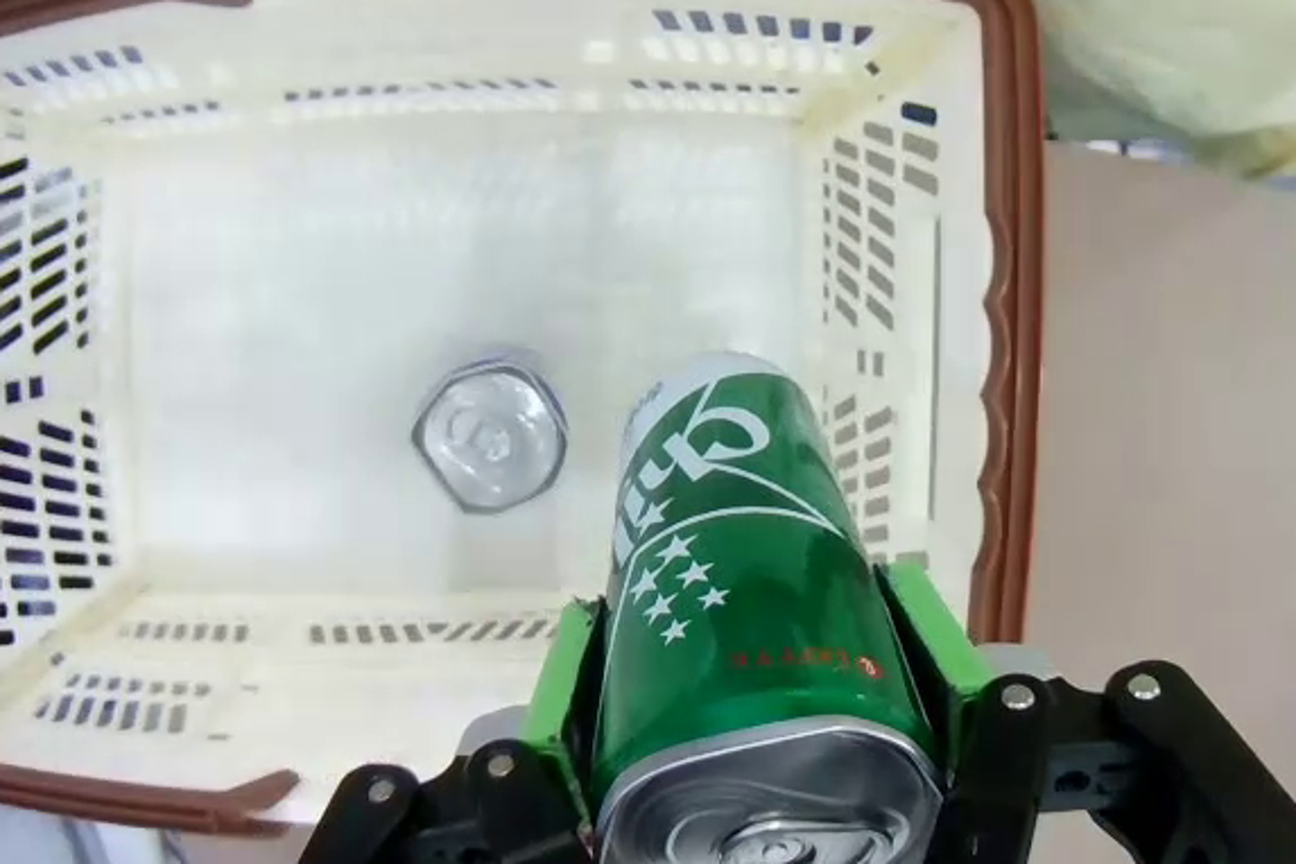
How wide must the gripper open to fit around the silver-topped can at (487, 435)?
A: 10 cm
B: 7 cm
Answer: B
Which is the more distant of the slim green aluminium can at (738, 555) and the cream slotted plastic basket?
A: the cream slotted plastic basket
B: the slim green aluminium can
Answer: A
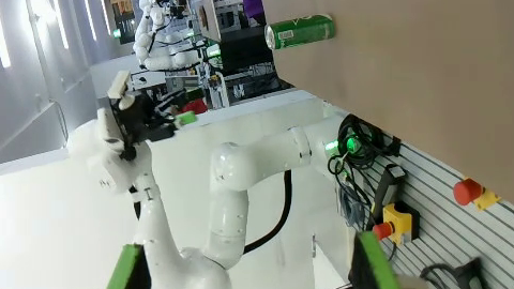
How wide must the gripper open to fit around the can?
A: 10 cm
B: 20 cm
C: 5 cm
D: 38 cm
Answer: C
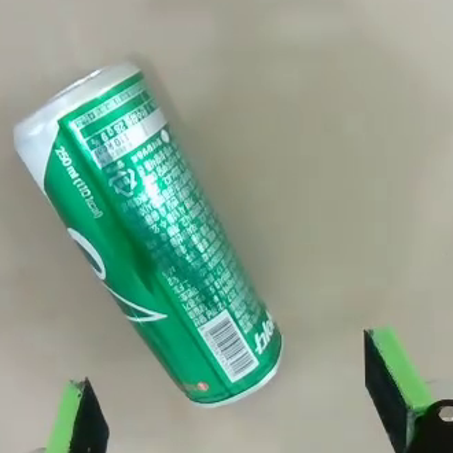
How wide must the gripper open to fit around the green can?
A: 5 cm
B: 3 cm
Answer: A
